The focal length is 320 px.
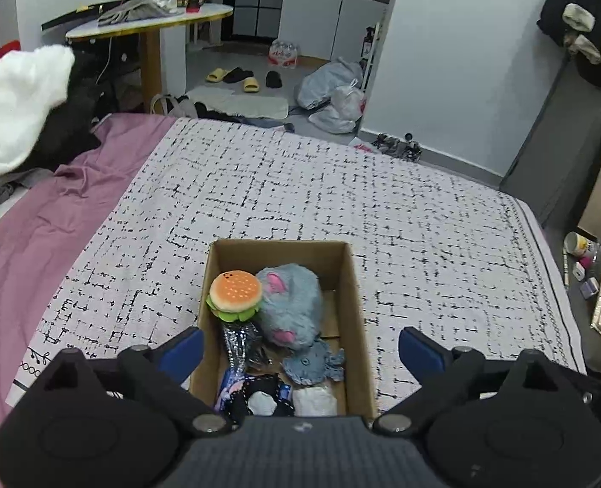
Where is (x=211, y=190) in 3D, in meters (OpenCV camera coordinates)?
(-0.161, -0.096, 0.551)

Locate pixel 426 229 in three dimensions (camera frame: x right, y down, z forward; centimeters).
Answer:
(23.3, -2.7, 55.7)

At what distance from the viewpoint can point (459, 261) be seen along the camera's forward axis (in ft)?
1.703

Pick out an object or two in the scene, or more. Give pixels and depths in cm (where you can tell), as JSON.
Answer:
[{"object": "purple sheet", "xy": [18, 244]}, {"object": "plush hamburger", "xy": [235, 295], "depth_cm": 29.9}, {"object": "small blue plush octopus", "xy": [314, 364], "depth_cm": 32.6}, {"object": "cardboard box", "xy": [354, 295], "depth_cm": 31.9}]

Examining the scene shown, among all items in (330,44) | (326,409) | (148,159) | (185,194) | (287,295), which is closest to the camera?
(326,409)

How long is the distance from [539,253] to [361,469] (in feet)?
2.401

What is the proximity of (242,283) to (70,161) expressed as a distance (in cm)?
59.8

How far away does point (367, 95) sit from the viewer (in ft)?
5.025

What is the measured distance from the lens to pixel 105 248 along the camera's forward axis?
1.435 ft

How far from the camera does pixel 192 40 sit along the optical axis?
2.594 metres

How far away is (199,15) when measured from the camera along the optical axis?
68.7 cm

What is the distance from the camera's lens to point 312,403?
28.4cm

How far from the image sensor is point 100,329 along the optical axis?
0.344 meters

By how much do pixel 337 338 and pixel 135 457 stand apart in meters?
0.346

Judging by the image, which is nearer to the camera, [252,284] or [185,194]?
[252,284]

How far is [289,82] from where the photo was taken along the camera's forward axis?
6.911ft

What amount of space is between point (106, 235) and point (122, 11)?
2.316 ft

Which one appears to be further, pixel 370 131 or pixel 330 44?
pixel 330 44
